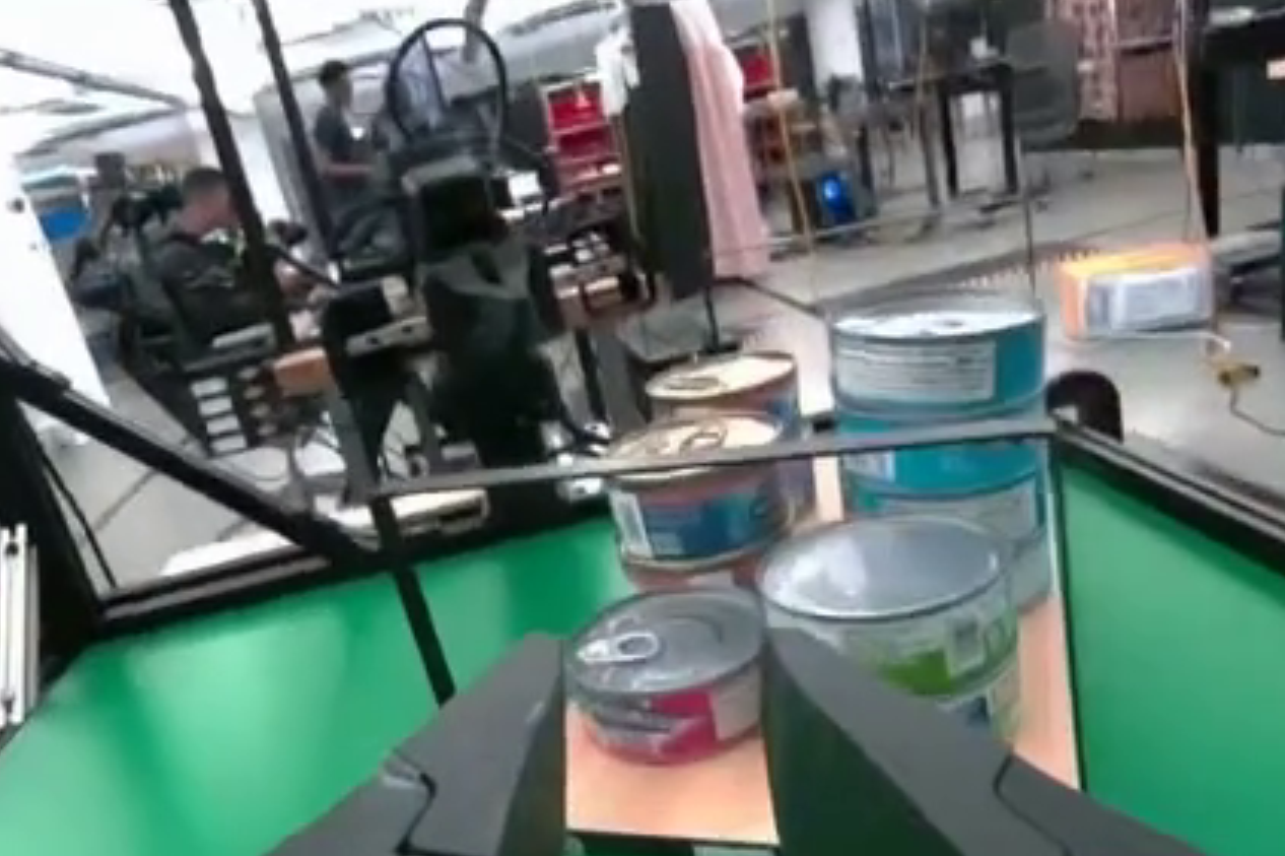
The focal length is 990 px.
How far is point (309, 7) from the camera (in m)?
3.374
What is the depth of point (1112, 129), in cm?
407.0
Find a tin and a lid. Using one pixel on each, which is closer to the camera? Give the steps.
Tin: pixel (665, 659), depth ≈ 38.3 cm
Lid: pixel (881, 568), depth ≈ 34.1 cm
Comparison: 34.1 < 38.3
Closer to the camera: lid
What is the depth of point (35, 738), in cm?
63.9
